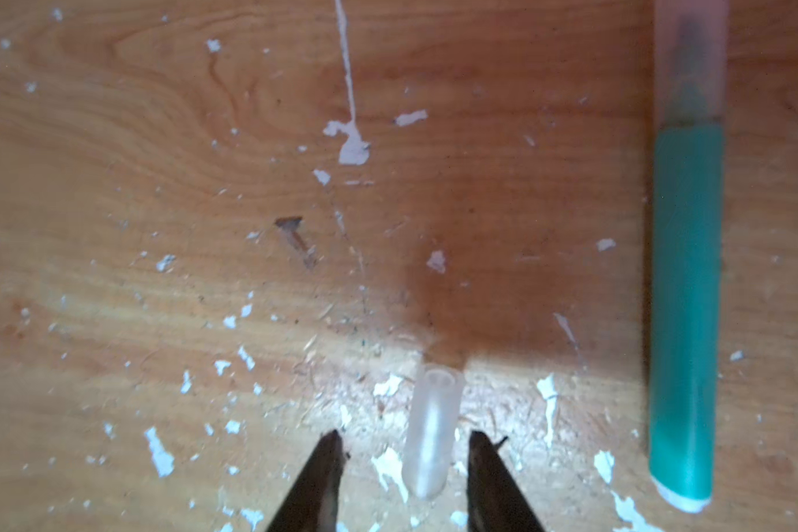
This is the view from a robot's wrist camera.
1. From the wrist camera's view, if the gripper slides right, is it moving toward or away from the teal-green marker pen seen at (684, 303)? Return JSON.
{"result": "toward"}
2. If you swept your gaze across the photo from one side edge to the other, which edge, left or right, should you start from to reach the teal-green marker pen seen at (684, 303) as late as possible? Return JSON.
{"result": "left"}
